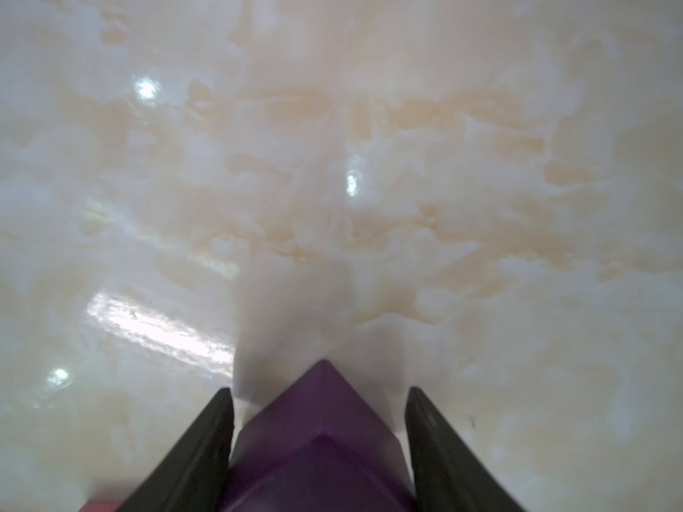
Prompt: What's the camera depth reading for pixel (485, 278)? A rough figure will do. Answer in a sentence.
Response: From the viewpoint of this photo, pixel (485, 278) is 4 inches away.

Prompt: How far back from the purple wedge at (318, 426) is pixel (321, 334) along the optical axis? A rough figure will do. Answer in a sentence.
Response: Behind the purple wedge at (318, 426), at a greater camera distance, sits pixel (321, 334), by 1 inch.

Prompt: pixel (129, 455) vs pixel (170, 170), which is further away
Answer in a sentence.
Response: Between pixel (129, 455) and pixel (170, 170), the more distant from the lens is pixel (129, 455).

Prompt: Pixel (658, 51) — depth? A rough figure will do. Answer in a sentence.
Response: The estimated depth of pixel (658, 51) from the camera is 3 inches.

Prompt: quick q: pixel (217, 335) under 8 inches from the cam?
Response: Yes

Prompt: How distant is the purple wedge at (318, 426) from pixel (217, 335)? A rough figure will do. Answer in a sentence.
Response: The distance from pixel (217, 335) to the purple wedge at (318, 426) is 2 inches.

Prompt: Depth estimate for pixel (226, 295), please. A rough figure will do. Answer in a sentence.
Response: The z-distance from the camera to pixel (226, 295) is 4 inches.

